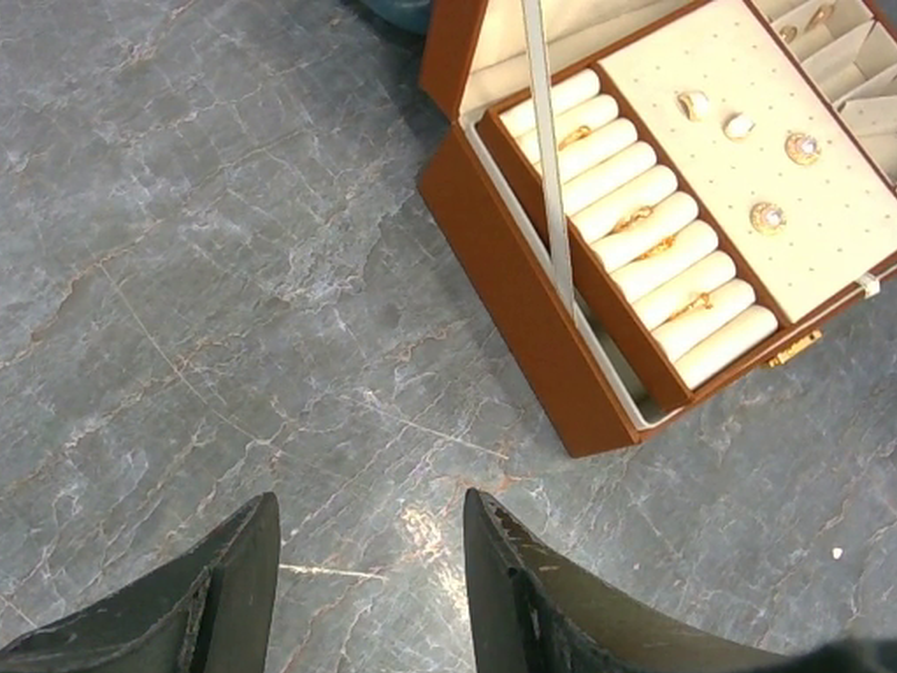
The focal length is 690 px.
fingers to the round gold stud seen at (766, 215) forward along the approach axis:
18.8 cm
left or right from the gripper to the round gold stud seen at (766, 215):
Right
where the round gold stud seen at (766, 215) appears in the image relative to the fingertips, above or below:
Above
